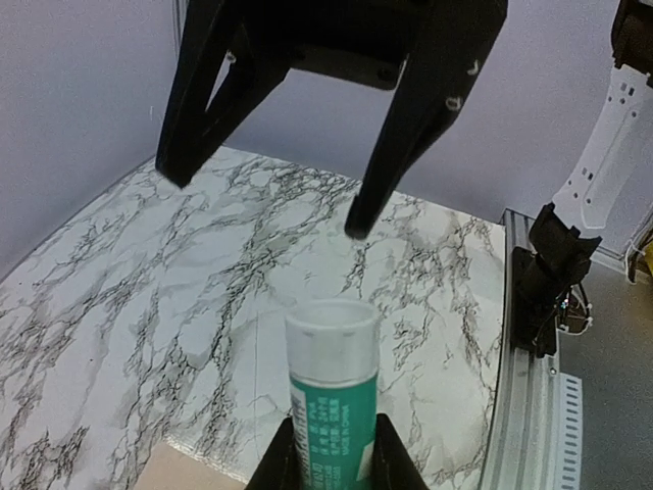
Which is the more distant of the point at column 246, row 232 and the point at column 398, row 456?
the point at column 246, row 232
Distance of the point at column 559, row 284 from the lens? In mm, please. No need to be exact.
367 mm
Tell me the distance from the camera to the point at column 422, row 34. In mm, please. No need to be exact.
76 mm
Distance from the point at column 270, row 97 to the point at column 422, row 34? In mm, please. No need to be exact.
635 mm
